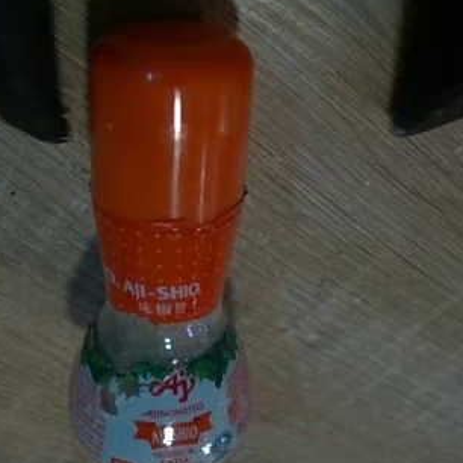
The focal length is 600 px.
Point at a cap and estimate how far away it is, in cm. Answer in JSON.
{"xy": [173, 79], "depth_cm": 8.4}
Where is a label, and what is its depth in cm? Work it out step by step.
Location: (156, 422)
Endpoints: (71, 406), (248, 404)
Size in pixels = √((248 − 71)² + (406 − 404)²) = 177 px
Real size ≈ 3.6 cm
Depth = focal length × real size / size in pixels = 600 × 3.6 / 177 = 12.2 cm
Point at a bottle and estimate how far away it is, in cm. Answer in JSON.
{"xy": [161, 382], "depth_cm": 11.3}
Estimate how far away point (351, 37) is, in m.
0.101
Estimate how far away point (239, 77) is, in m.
0.087
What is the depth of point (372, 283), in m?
0.140
